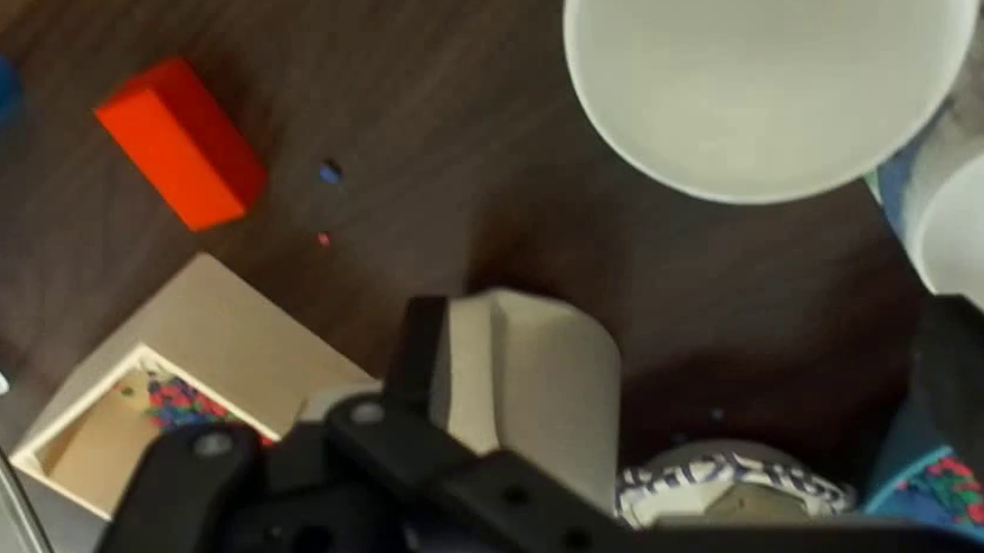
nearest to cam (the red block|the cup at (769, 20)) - The cup.
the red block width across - 3.9 centimetres.
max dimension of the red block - 6.5 centimetres.
